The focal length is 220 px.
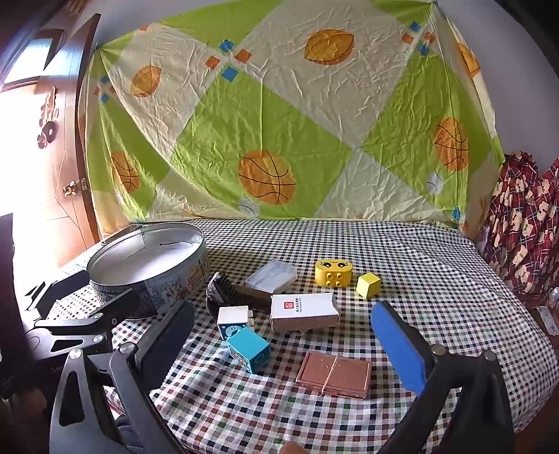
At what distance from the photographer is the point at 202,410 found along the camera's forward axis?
155 millimetres

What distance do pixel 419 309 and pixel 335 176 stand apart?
1.293ft

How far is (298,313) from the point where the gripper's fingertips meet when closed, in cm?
11.3

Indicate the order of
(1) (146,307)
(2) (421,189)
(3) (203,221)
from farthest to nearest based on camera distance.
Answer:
(3) (203,221), (2) (421,189), (1) (146,307)

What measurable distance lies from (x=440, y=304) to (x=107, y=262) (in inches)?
26.50

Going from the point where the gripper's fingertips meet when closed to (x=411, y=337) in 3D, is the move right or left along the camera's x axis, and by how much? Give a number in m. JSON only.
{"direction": "right", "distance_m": 0.052}

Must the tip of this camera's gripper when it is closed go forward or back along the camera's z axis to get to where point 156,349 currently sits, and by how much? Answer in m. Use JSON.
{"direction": "back", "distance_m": 0.063}

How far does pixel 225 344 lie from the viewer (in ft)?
0.797

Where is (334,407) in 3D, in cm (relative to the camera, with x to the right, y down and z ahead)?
(5.1, 16.4, 16.0)

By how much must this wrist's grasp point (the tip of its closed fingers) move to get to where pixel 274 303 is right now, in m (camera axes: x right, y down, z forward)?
(-0.010, 0.038, 0.119)

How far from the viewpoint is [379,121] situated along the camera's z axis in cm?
45.3

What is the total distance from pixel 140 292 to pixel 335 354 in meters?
0.276

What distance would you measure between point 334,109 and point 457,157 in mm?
384

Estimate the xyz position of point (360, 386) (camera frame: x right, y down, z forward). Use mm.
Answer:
(77, 143, 165)

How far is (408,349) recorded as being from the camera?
0.067 m

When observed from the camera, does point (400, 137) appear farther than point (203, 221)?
No

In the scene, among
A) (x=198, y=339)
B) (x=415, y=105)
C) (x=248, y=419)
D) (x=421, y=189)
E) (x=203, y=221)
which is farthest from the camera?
(x=203, y=221)

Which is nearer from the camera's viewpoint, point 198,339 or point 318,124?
point 198,339

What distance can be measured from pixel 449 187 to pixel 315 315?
567 millimetres

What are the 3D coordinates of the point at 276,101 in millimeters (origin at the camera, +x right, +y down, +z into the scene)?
(-13, -354, 465)

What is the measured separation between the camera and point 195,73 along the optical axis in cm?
43.5

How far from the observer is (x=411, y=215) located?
541mm

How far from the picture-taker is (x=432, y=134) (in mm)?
435

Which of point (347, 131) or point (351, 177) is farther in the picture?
point (351, 177)

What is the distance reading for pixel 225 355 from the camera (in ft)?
0.727

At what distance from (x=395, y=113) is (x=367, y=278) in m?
0.443

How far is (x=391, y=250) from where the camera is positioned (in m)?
0.445
